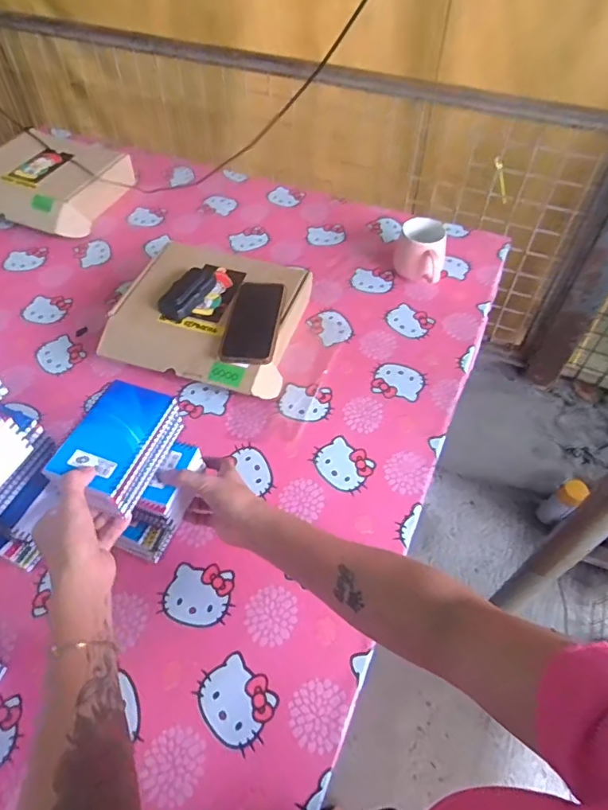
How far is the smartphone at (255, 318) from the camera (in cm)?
78.3
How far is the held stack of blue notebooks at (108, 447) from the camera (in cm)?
57.7
